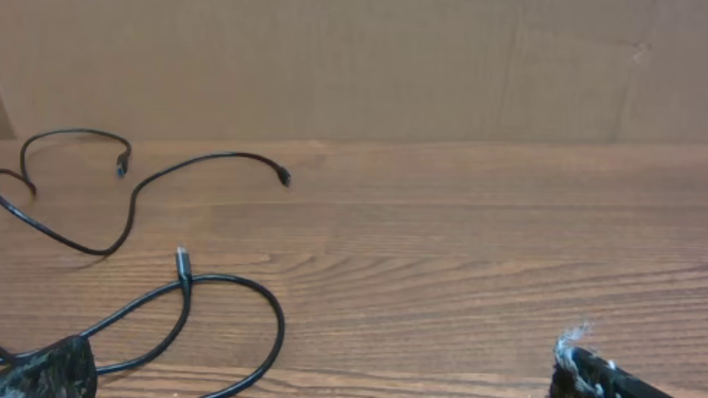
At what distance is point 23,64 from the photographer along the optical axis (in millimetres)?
594

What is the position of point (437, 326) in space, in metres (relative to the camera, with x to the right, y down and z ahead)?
(0.058, 0.090, 0.332)

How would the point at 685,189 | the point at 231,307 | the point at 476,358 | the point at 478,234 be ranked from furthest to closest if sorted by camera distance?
the point at 685,189, the point at 478,234, the point at 231,307, the point at 476,358

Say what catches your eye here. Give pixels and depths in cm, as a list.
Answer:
- cardboard wall (372, 26): 55.7 cm

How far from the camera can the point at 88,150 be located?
1.971 ft

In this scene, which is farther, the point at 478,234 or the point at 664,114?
the point at 664,114

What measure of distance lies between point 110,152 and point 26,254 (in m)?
0.223

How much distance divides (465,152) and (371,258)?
0.247 m

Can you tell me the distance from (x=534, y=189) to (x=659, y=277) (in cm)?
15.3

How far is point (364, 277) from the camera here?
1.239ft

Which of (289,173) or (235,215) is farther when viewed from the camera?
(289,173)

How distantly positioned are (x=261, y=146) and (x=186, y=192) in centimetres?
13.9

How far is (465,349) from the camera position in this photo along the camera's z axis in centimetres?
31.4

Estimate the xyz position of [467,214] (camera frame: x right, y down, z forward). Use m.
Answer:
(0.110, 0.015, 0.461)

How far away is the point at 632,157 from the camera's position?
1.869 feet

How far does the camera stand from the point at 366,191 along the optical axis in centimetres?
50.3

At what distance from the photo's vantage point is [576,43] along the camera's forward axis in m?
0.561

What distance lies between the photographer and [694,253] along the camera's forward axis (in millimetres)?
407
